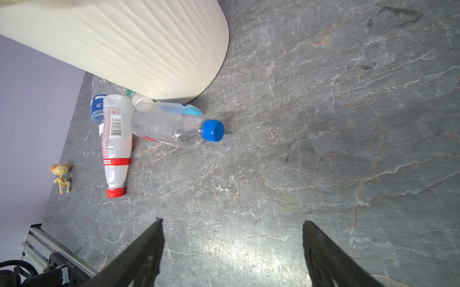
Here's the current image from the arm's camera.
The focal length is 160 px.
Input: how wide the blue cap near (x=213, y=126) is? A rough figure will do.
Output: 3 cm
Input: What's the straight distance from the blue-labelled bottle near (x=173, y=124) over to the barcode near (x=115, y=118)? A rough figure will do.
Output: 19 cm
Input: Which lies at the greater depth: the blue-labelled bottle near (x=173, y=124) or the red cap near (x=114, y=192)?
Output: the red cap
